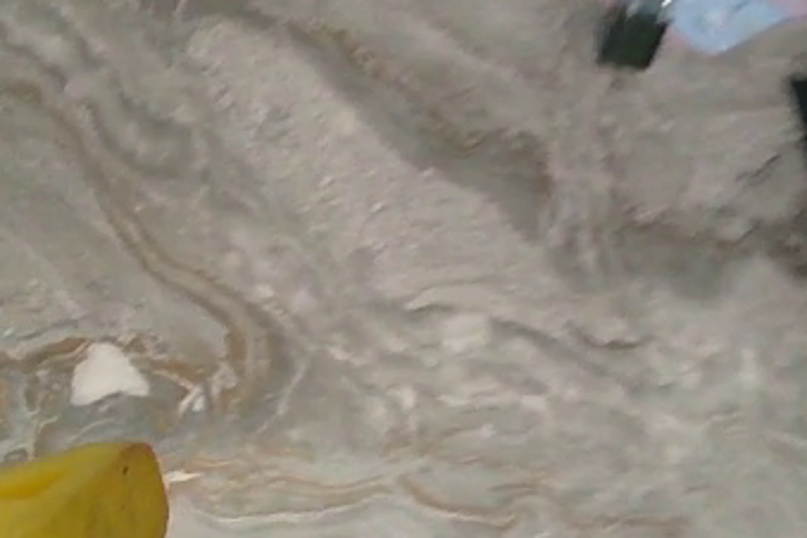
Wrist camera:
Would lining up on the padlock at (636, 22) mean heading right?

yes

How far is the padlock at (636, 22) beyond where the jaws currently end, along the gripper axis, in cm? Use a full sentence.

The forward offset of the padlock at (636, 22) from the gripper's fingertips along the gripper's axis is 37.4 cm.

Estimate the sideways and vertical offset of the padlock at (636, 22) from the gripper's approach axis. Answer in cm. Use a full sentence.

To center the padlock at (636, 22) on the tool axis, the gripper moves 6.0 cm right and 8.1 cm down.

